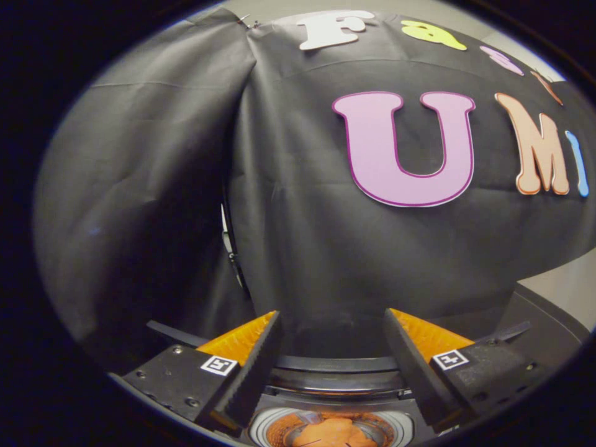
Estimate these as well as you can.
What's the camera's distance to the black cloth wall at x=306, y=236?
[A] 40.5 cm
[B] 12.8 cm
[C] 7.2 cm
[D] 22.7 cm
A
distance camera the surface at x=376, y=119
[A] 54.5 cm
[B] 31.9 cm
[C] 10.9 cm
[D] 18.6 cm
B
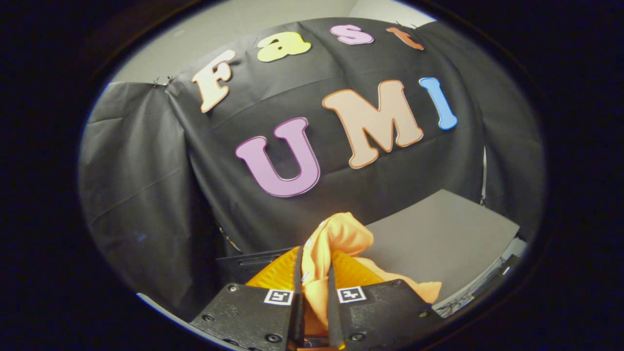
What's the camera's distance to the surface at x=292, y=277?
[A] 8.4 cm
[B] 4.0 cm
A
distance camera the surface at x=189, y=228
[A] 320.6 cm
[B] 82.2 cm
[C] 41.6 cm
[D] 162.3 cm
C
